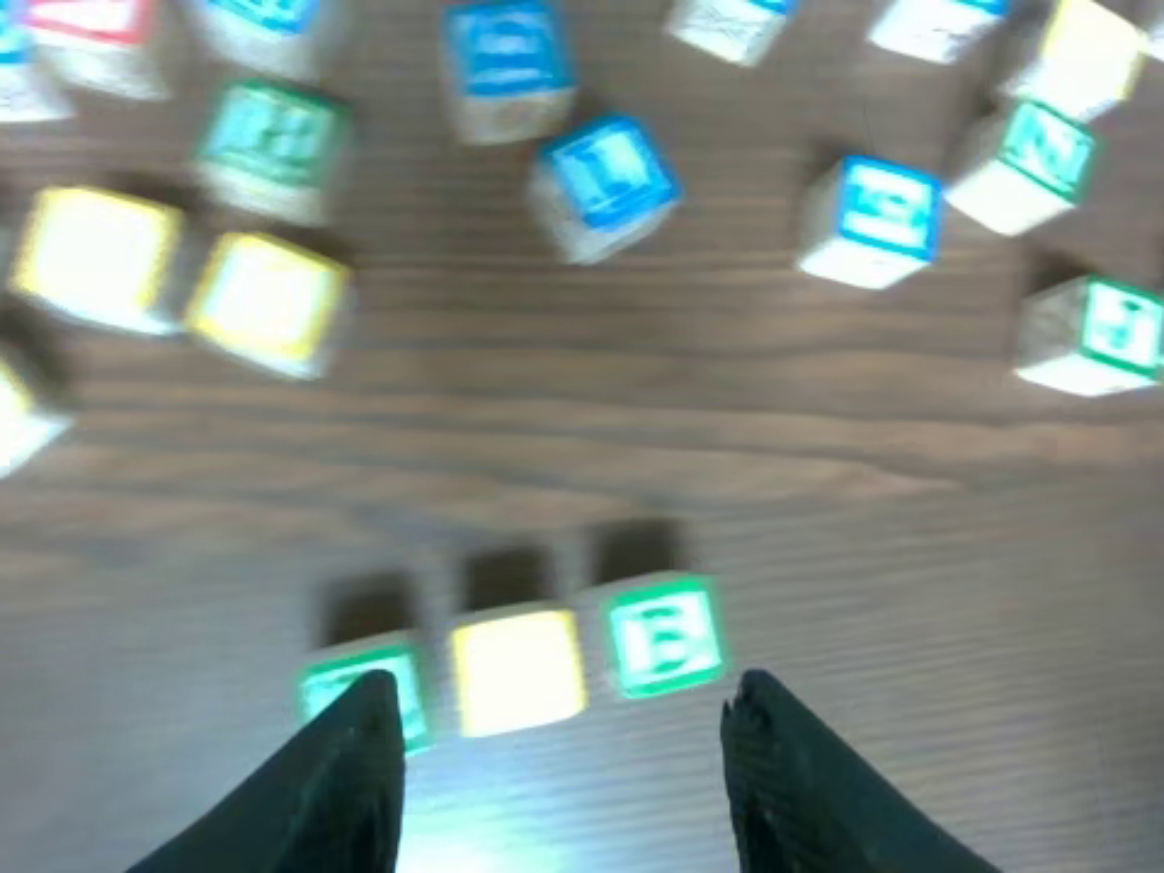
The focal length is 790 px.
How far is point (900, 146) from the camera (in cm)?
29.3
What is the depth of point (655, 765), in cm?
25.2
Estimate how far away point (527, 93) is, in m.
0.239
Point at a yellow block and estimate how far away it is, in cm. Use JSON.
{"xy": [517, 651], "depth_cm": 21.9}
